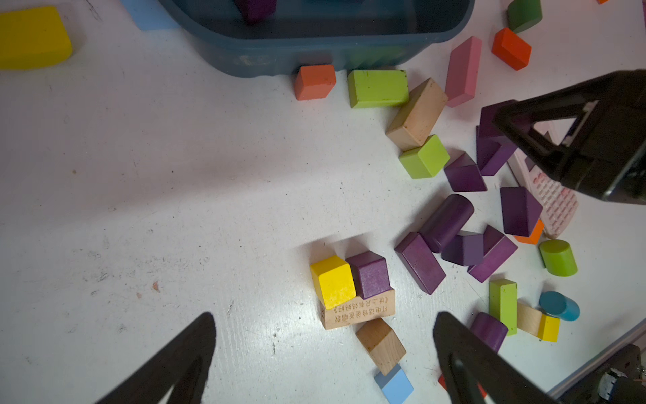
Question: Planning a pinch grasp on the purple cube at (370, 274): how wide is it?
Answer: ~3.2 cm.

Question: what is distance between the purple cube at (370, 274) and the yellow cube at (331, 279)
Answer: ~3.7 cm.

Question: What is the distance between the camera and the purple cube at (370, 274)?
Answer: ~20.0 cm.

